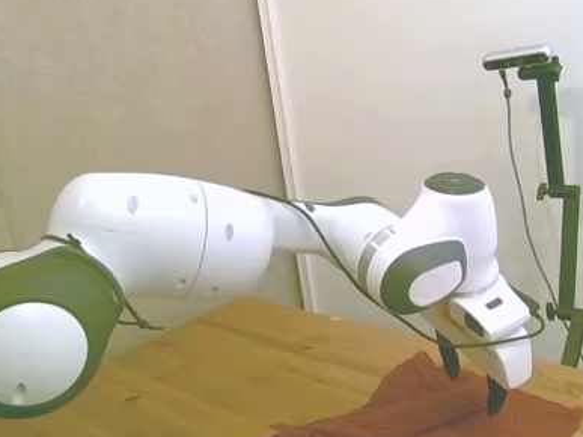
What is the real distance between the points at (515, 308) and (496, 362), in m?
0.074
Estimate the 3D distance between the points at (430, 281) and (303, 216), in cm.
15.8
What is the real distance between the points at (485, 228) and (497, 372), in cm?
18.8
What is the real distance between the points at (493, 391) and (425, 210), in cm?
28.1
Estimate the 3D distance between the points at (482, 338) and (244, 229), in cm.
34.7
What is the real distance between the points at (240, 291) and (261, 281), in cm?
2.3
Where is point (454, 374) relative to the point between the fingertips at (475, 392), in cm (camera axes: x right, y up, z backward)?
-2.5, 1.9, -2.7
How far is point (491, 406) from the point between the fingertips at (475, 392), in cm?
5.6
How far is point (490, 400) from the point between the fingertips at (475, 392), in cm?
5.9
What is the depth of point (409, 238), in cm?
63.5
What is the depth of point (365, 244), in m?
0.664
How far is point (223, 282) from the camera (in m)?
0.500
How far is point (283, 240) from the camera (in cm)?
65.9
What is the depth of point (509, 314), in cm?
68.6
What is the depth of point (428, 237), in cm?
63.6
